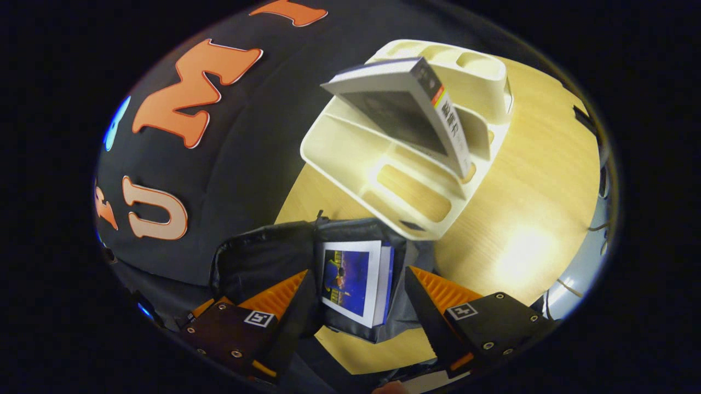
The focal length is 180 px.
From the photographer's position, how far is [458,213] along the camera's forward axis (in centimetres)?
25.0

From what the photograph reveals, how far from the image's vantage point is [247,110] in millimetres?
361

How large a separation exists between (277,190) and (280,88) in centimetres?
41.3

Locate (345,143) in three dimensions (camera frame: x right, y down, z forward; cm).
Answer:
(-1.1, -11.8, 30.0)

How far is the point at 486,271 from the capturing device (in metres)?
0.19

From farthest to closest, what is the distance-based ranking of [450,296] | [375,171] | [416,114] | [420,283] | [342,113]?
[375,171]
[342,113]
[416,114]
[420,283]
[450,296]

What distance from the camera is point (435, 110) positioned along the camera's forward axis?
0.405ft

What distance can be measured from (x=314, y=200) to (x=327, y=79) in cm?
45.5

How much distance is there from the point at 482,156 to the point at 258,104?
0.55 meters

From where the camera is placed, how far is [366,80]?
0.13 meters

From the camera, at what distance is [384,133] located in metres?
0.31

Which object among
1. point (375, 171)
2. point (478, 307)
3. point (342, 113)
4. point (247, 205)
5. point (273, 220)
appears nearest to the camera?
point (478, 307)

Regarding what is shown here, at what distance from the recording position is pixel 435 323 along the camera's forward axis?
0.226 feet

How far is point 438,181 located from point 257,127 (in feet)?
1.63

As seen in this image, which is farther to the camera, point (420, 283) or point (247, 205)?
point (247, 205)

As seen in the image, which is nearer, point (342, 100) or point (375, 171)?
point (342, 100)

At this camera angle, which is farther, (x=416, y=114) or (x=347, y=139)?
(x=347, y=139)

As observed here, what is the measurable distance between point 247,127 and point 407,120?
44.4 centimetres

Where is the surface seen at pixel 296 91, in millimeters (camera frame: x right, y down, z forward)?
(-167, -377, 411)

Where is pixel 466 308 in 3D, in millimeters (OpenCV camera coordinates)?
(62, 67, 63)

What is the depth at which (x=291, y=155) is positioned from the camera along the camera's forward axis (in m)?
0.57

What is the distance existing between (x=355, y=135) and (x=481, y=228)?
282 millimetres

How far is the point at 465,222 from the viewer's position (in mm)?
239
